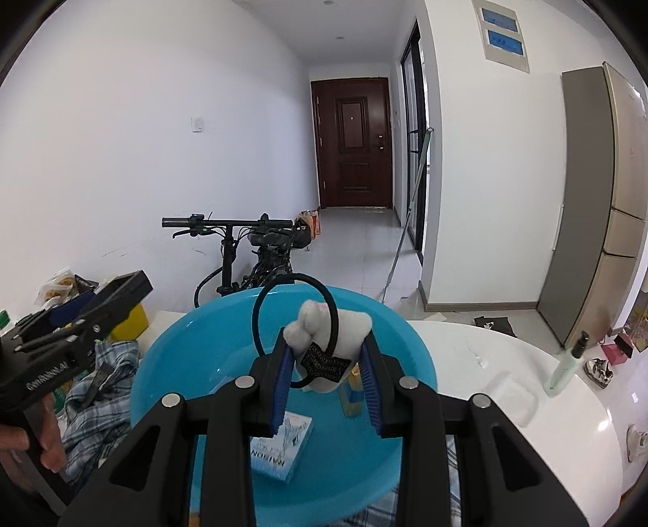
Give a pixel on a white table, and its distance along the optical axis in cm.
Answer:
x=506, y=365, 30.4 centimetres
